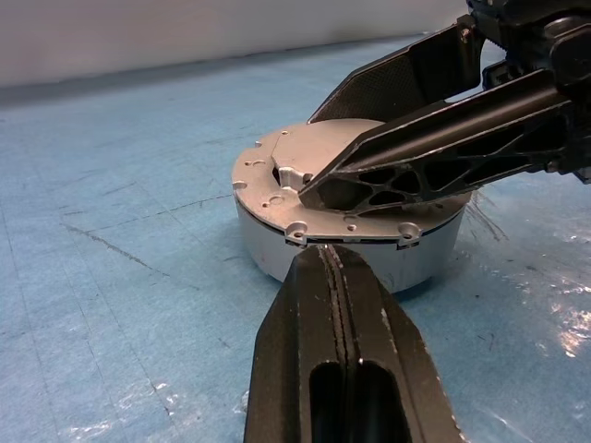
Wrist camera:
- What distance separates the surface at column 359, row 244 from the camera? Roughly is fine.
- Somewhere near 0.11 m.
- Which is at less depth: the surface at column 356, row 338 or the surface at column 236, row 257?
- It looks like the surface at column 356, row 338 is nearer.
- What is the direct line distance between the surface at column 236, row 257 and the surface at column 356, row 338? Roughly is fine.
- approx 0.11 m
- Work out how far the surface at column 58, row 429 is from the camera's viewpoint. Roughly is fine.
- Estimated at 0.10 m.
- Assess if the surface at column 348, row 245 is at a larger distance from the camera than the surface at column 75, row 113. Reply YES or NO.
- NO
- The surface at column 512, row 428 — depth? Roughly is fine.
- The camera is 0.10 m from the surface at column 512, row 428.
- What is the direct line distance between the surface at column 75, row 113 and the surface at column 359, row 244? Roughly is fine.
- About 0.37 m.
